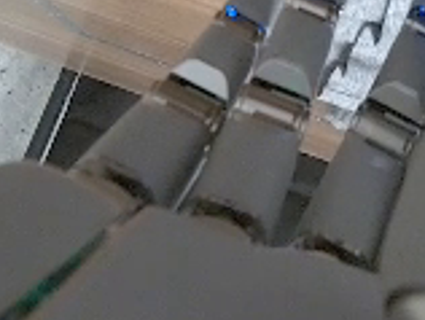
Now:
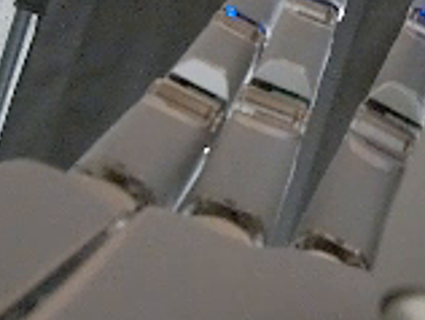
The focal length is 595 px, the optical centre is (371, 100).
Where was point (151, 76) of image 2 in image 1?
out of view
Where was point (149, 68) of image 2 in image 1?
out of view
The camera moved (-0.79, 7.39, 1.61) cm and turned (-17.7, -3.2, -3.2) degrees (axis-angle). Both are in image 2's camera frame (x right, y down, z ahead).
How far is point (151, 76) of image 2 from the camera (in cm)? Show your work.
Match in image 1: out of view, so can't triangulate
Estimated depth: about 73.6 cm
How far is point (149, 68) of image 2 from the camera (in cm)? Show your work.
Match in image 1: out of view, so can't triangulate
Estimated depth: about 73.4 cm
